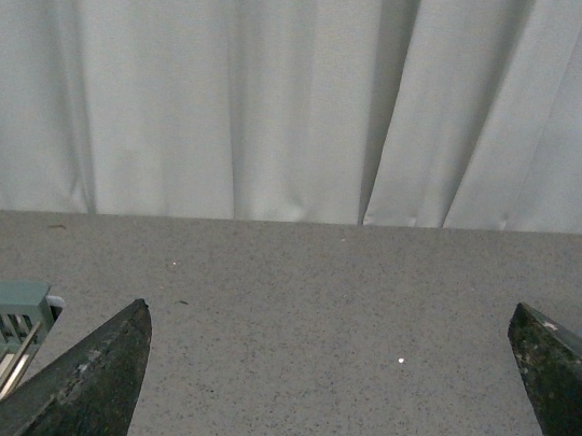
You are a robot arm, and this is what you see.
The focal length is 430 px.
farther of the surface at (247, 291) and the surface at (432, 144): surface at (432, 144)
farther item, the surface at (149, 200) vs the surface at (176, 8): surface at (149, 200)
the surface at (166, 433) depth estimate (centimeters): 35.2
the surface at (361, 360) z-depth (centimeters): 43.4
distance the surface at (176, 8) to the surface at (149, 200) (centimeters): 26.9
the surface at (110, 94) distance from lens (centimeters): 56.1
